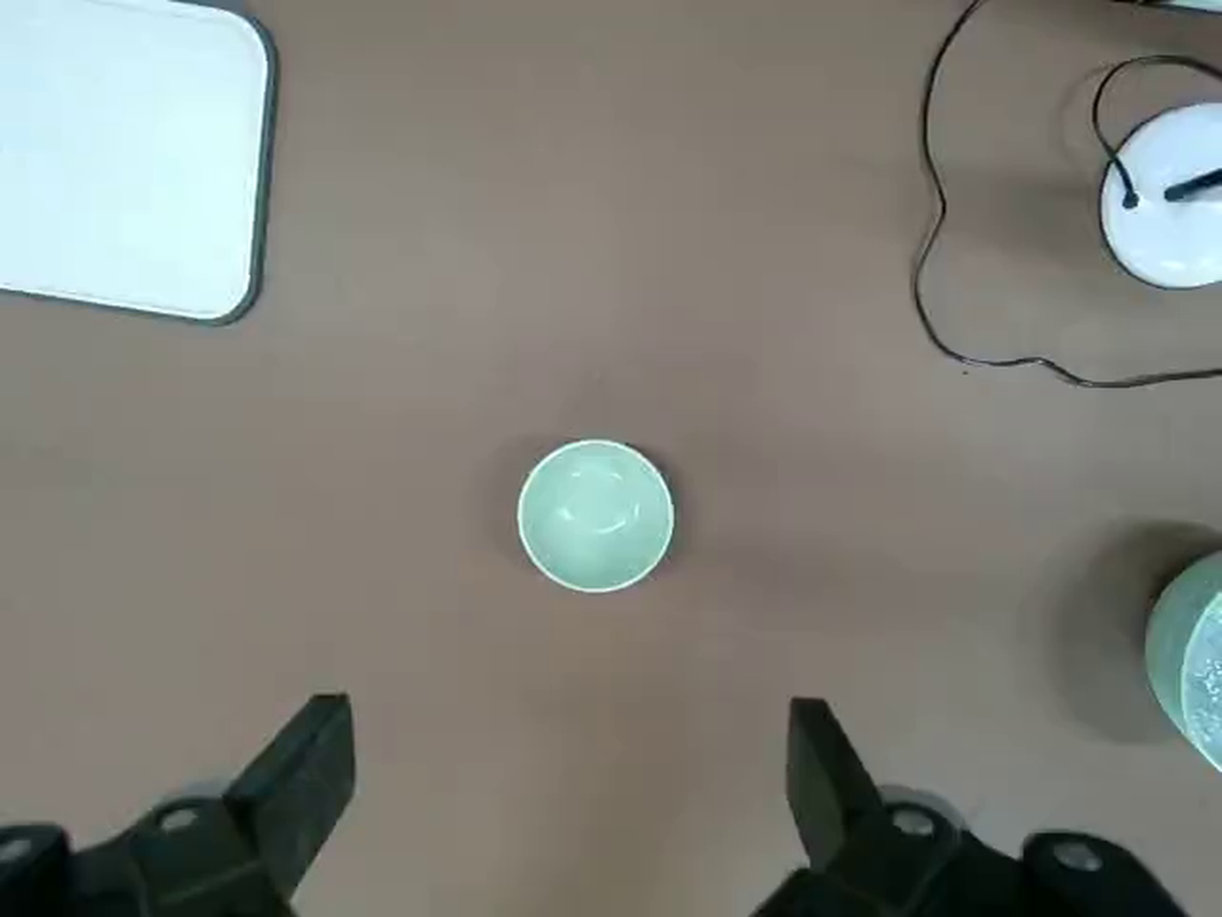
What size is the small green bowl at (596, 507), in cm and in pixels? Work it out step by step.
Physical span ≈ 12.6 cm
Opposite edges: (518, 515), (673, 515)
Span in the image = 673 - 518 = 155 px
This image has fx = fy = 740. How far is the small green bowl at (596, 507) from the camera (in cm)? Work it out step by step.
Distance from the camera = focal length · physical span / span in the image = 740 · 12.6 / 155 = 60.2 cm
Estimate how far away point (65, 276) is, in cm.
60.0
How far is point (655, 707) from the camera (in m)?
0.652
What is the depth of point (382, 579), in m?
0.639
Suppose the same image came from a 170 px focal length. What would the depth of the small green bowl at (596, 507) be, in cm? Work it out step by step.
Distance from the camera = focal length · physical span / span in the image = 170 · 12.6 / 155 = 13.8 cm
